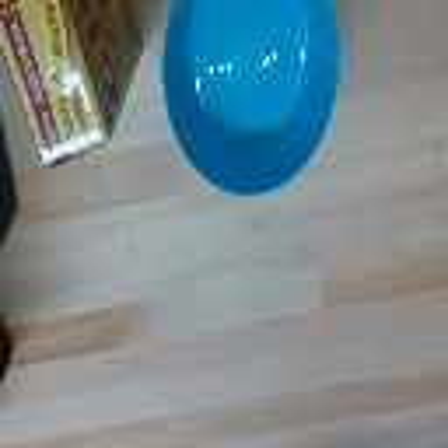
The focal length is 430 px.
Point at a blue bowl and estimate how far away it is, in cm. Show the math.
Position in the image: (250, 92)
Edges: (166, 98), (334, 98)
Span in pixels = 334 - 166 = 168 px
Real span ≈ 13.0 cm
Distance from the camera = focal length · real span / span in pixels = 430 · 13.0 / 168 = 33.3 cm
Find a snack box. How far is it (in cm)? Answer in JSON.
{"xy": [68, 75], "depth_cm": 21.8}
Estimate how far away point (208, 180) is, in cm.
33.7
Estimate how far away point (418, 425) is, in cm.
47.2
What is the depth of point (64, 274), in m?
0.414
